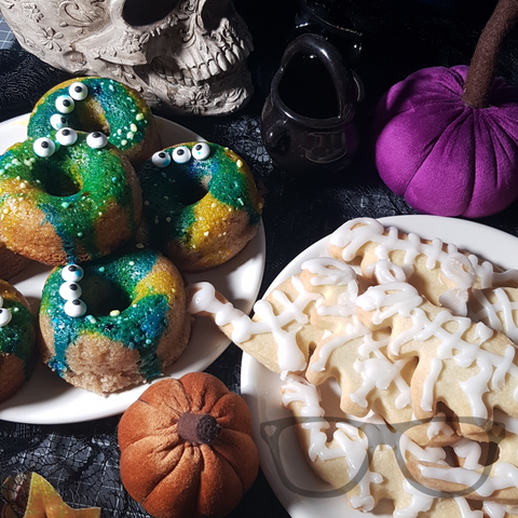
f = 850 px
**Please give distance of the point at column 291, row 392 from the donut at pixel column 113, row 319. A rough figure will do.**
about 10 cm

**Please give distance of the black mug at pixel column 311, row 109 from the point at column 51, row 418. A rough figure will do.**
about 24 cm

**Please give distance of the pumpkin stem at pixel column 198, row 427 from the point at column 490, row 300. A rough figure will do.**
about 17 cm

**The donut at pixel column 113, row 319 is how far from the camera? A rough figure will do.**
about 45 cm

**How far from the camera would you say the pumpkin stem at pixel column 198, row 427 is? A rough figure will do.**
about 41 cm

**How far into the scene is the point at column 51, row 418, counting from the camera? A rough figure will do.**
about 45 cm

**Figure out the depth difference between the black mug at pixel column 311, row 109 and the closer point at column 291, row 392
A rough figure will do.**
about 8 cm

